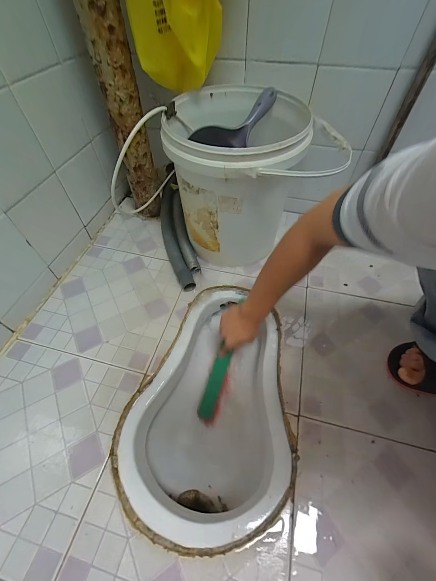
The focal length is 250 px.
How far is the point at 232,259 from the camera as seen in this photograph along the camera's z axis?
634 mm

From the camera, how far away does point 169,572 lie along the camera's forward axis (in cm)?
33.1

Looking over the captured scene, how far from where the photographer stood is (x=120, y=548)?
348 mm

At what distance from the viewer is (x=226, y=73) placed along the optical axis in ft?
1.985

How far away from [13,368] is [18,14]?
2.227 ft

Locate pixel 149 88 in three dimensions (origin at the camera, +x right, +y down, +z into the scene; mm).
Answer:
(-145, -428, 526)

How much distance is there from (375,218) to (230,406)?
0.508 meters

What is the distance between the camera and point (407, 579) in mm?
325

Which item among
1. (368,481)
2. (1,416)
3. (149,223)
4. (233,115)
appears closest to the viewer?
(368,481)

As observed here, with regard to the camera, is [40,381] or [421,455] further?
[40,381]

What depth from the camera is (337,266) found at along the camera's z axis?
63.0 cm

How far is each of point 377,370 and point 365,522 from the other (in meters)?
0.244

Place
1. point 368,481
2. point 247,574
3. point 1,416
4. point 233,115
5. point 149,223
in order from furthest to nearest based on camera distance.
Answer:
point 149,223 > point 233,115 > point 1,416 > point 368,481 > point 247,574

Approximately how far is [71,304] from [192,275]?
0.956 feet

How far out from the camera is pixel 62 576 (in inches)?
13.03

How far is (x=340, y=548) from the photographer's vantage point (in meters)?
0.347

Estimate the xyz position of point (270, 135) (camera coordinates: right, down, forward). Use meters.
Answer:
(0.118, -0.348, 0.558)

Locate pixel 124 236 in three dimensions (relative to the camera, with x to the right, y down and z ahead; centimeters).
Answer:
(-26.8, -15.5, 71.6)

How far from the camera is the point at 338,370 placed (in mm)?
499

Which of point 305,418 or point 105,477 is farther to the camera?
point 305,418

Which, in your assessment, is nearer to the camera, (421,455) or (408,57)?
(421,455)

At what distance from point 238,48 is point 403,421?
866 mm

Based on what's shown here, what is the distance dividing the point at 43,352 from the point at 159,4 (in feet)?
2.254
